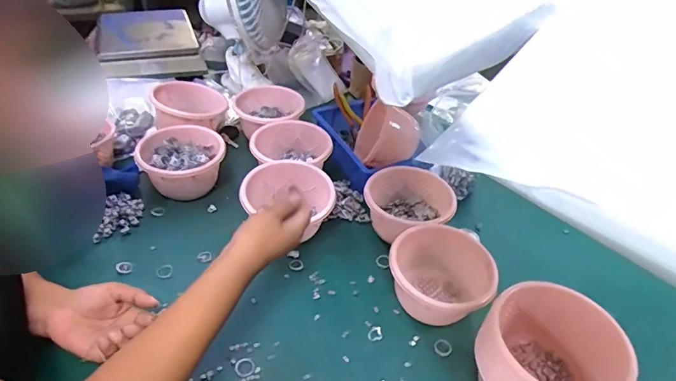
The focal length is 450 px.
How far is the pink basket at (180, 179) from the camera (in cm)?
81.4
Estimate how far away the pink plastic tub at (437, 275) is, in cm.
65.7
